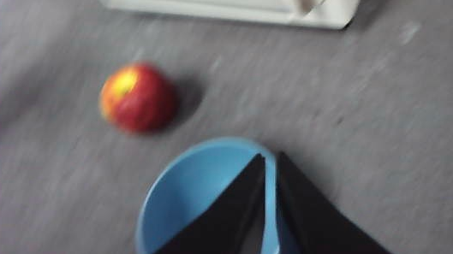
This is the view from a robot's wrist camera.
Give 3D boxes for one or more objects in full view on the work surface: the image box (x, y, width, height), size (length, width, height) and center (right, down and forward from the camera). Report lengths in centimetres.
red apple: [99, 63, 79, 70], [6.5, 5.8, 6.4], [-8.5, -2.3, 41.9] cm

